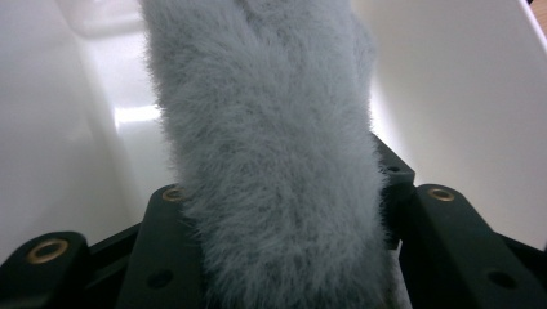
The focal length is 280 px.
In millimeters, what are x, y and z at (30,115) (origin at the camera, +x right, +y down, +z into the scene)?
(-115, -19, 132)

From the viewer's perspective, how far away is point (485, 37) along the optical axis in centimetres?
14.3

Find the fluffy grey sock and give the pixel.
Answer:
[271,160]

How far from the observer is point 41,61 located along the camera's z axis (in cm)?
14.1

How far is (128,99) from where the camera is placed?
16.2cm

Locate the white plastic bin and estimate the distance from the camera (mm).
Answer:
(134,115), 161 mm

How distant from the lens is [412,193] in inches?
3.11

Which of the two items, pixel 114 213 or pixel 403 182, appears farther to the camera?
pixel 114 213

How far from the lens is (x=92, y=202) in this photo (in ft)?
0.46

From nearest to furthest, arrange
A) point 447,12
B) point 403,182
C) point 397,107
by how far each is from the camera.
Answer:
point 403,182
point 447,12
point 397,107

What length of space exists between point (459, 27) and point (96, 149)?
8.23 inches

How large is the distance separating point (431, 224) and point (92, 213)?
0.15 meters

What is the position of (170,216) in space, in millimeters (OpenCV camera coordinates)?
(-26, 16, 70)

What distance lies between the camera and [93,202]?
0.14 metres

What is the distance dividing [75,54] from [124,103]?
1.47 inches

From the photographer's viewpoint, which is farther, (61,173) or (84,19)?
(84,19)

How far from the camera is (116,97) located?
0.526ft

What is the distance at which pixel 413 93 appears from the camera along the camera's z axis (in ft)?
0.63

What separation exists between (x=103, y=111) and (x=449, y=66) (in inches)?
7.95
